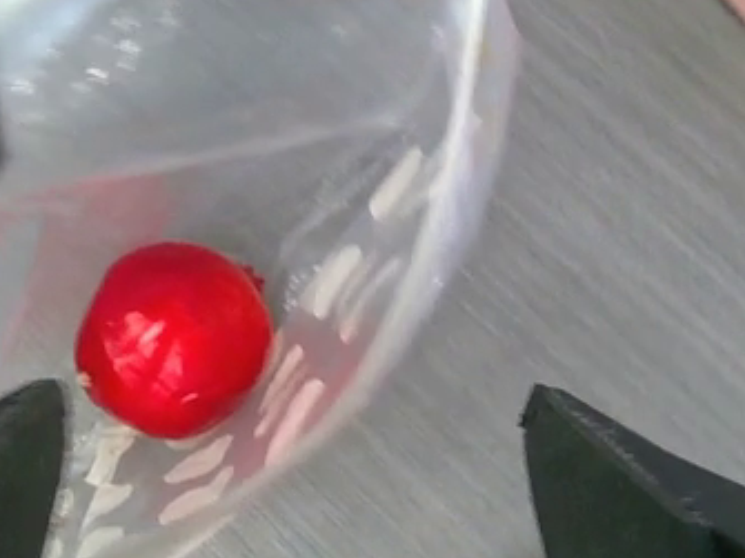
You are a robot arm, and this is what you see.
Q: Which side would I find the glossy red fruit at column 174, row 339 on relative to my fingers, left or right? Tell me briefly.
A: I'd say left.
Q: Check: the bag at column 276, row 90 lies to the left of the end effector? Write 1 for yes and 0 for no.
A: 1
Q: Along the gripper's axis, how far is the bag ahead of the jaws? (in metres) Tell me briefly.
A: Close to 0.239 m.
